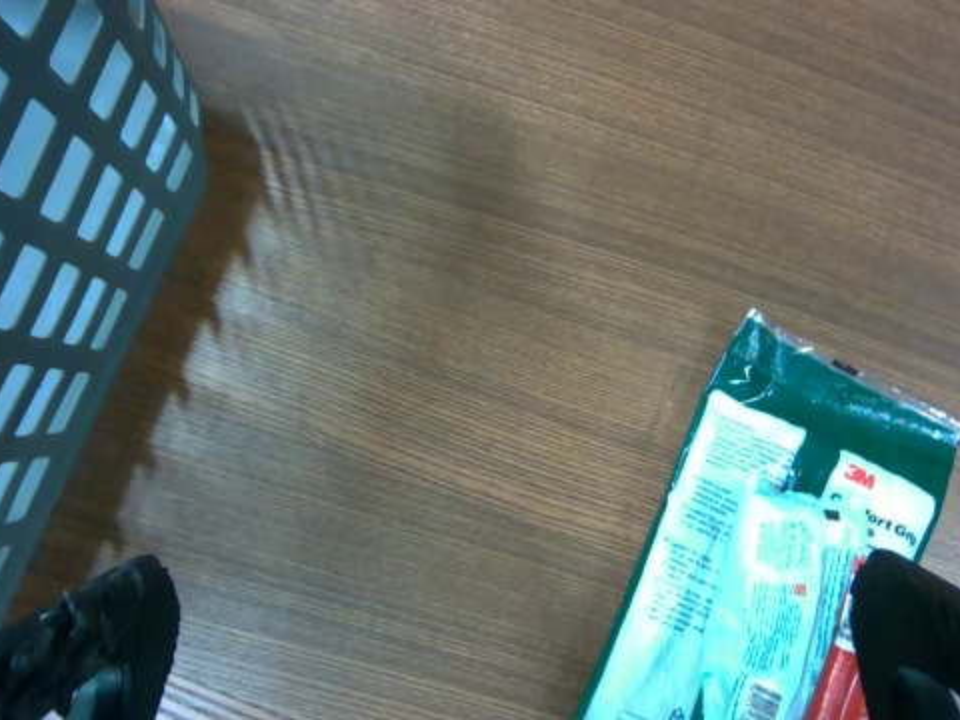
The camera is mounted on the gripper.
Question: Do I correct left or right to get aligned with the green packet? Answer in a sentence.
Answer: It's right for the green packet.

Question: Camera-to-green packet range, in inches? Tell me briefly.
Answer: About 12.8 inches.

